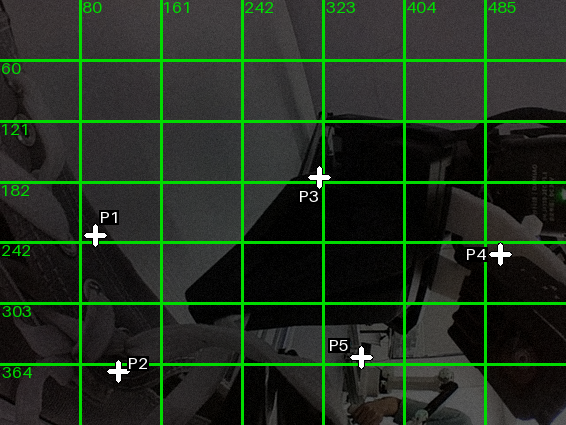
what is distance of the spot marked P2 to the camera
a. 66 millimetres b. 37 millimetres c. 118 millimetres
a
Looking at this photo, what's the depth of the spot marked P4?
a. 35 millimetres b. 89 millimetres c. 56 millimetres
b
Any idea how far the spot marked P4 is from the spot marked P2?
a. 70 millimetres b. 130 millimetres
b
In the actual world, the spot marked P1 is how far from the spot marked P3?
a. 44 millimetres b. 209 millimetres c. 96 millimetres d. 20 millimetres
c
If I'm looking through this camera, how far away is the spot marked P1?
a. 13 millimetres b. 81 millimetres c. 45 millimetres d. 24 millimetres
b
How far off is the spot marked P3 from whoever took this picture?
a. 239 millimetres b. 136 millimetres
b
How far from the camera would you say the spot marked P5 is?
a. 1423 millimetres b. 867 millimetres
b
